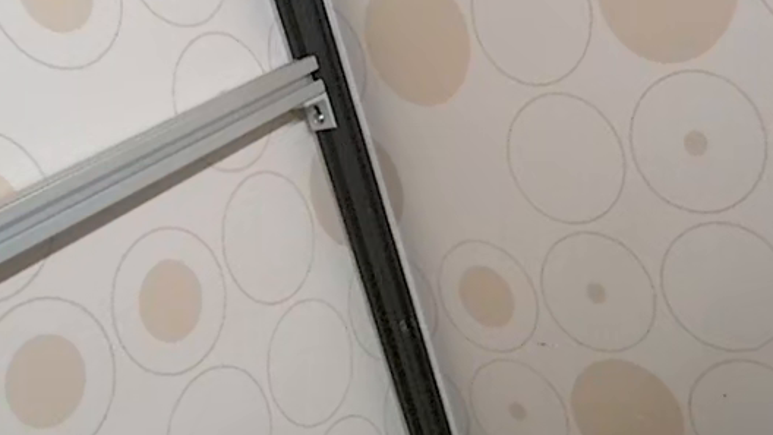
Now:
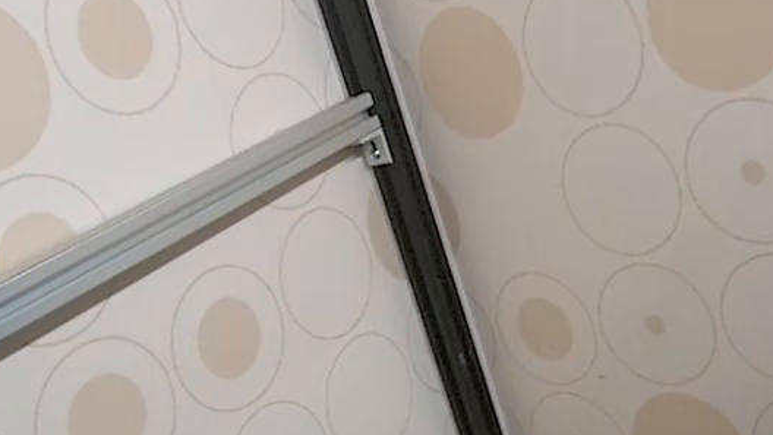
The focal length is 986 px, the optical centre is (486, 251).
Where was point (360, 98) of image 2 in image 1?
[305, 61]
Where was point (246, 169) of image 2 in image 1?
[190, 129]
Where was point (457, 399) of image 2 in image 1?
[397, 366]
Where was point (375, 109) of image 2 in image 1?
[319, 72]
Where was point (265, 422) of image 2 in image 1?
[206, 386]
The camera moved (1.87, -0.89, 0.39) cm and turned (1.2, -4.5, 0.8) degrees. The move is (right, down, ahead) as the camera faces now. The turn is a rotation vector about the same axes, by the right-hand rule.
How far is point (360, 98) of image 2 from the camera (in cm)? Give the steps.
Match in image 1: (305, 61)
Lens distortion: small, but non-square pixels can throw off triangulation
Depth by eye ~ 85.1 cm
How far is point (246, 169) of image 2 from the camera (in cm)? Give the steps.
Match in image 1: (190, 129)
Lens distortion: small
With the camera's turn undone = (190, 129) rotated by (-1.2, 4.5, -0.8) degrees = (272, 156)
Parallax in x = 272 - 246 = 26 px
Pixels from centre = 272 - 486 = -214 px
Depth = (focal length * move right - pixels from centre * move ahead) / parallax = (986 * 1.87 - (-214) * 0.39) / 26 = (1843.82 - (-83.46)) / 26 = 1927.28 / 26 = 74.1 cm
